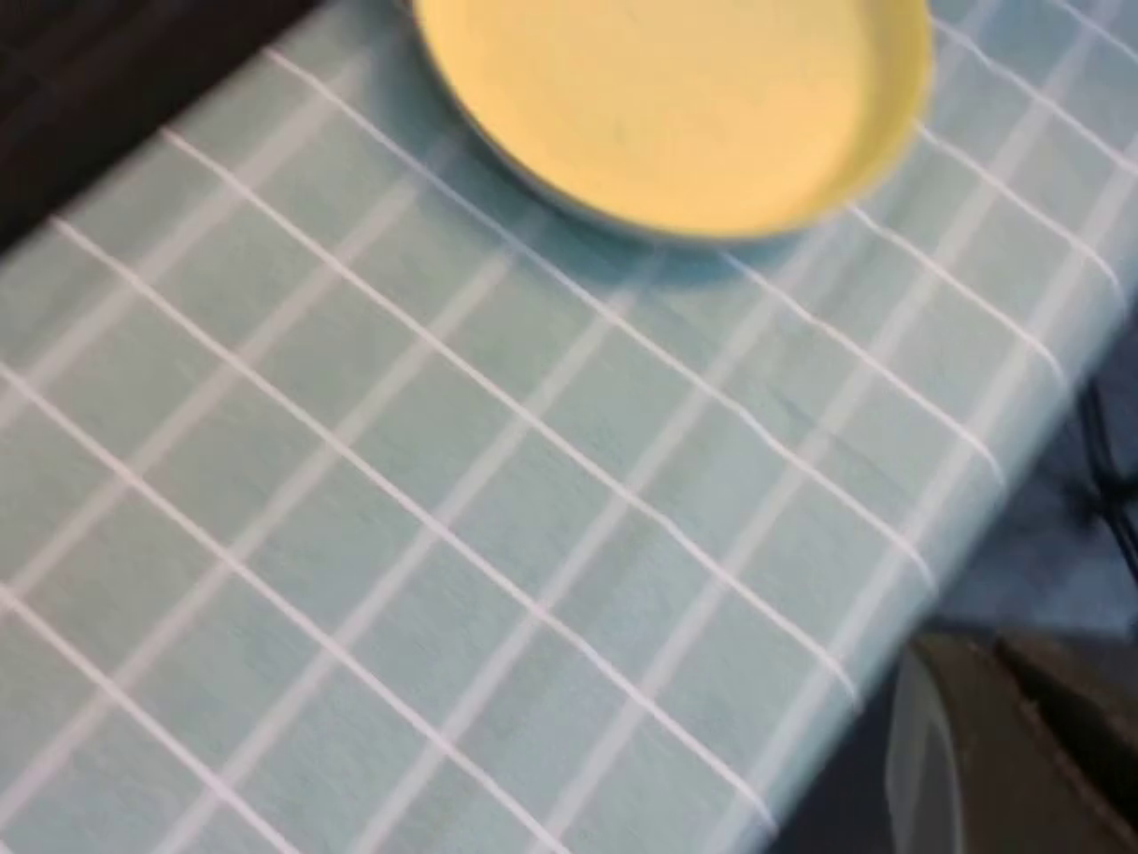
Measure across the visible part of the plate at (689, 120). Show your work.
Actual size ≈ 16.3 cm
Edges: (472, 120), (913, 120)
Apparent size = 913 − 472 = 441 px
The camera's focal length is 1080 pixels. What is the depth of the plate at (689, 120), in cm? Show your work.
Depth = focal length × actual size ÷ apparent size = 1080 × 16.3 ÷ 441 = 39.9 cm
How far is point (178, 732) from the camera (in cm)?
30.4
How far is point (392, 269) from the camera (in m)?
0.365
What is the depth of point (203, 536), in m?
0.324
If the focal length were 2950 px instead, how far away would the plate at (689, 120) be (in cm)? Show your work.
Depth = focal length × actual size ÷ apparent size = 2950 × 16.3 ÷ 441 = 109.0 cm
